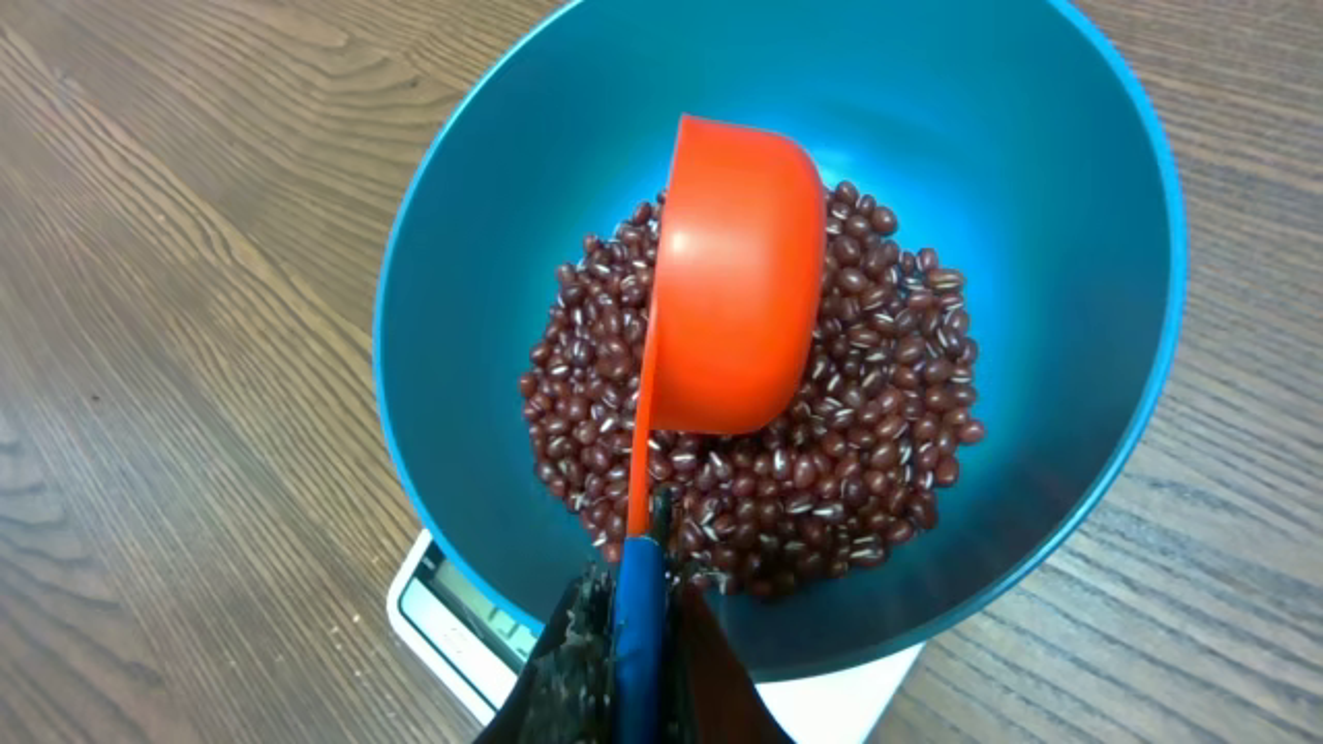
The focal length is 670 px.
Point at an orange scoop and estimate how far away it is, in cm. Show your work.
Position in the image: (736, 280)
Endpoints: (649, 324), (807, 346)
Size in pixels = sqrt((807 - 649)**2 + (346 - 324)**2) = 160 px
Physical size ~ 2.8 cm
Distance from the camera = focal length * physical size / size in pixels = 670 * 2.8 / 160 = 11.7 cm
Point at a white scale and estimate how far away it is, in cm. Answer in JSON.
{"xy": [466, 639], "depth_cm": 22.3}
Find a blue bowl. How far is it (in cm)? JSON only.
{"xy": [962, 102], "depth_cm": 16.3}
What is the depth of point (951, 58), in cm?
15.8
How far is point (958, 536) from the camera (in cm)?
14.5
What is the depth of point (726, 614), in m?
0.147
